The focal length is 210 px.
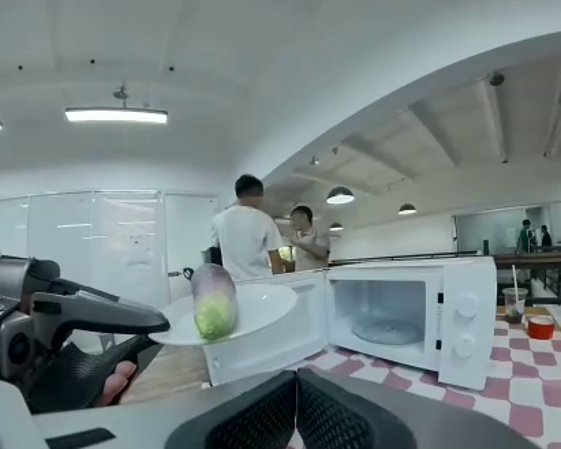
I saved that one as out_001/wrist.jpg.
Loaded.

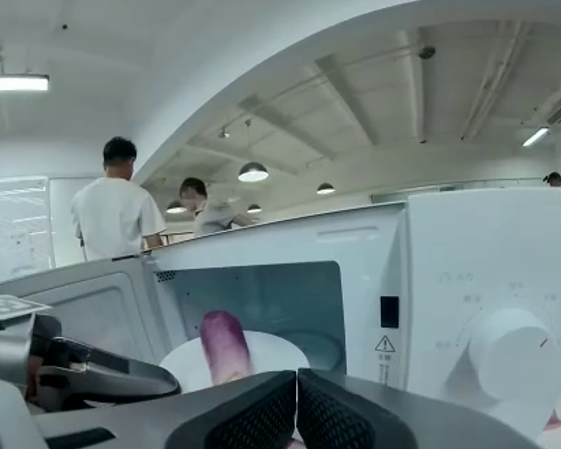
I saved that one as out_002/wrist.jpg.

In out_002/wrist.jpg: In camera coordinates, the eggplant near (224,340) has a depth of 0.18 meters.
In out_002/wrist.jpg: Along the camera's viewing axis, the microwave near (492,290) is 0.06 meters out.
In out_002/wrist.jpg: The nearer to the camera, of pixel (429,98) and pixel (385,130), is pixel (429,98).
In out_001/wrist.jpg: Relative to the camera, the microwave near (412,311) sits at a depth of 0.56 meters.
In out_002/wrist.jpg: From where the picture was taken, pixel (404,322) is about 0.09 meters away.
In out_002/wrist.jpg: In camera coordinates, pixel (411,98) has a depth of 3.47 meters.
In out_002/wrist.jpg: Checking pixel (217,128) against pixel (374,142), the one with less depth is pixel (217,128).
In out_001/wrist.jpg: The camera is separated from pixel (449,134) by 3.57 meters.
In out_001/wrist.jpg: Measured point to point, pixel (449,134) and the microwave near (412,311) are 4.93 meters apart.
